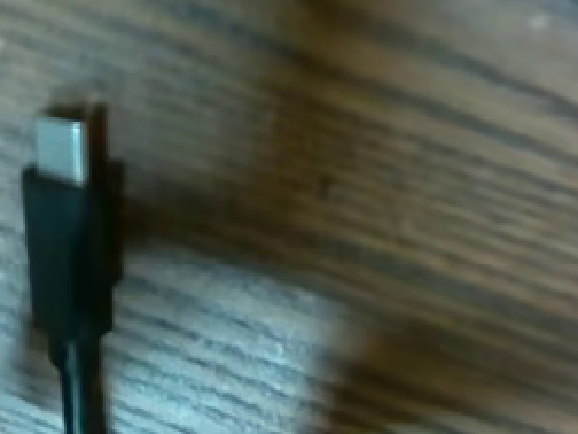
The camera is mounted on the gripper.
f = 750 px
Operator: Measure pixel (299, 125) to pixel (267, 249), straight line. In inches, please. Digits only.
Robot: 0.6
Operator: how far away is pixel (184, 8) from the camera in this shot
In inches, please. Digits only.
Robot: 3.3
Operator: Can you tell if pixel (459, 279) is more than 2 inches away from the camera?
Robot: yes
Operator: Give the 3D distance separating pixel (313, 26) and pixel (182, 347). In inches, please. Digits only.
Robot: 1.8
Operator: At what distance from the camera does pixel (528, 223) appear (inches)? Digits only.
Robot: 3.7
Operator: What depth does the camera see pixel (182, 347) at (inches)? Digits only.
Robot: 3.9
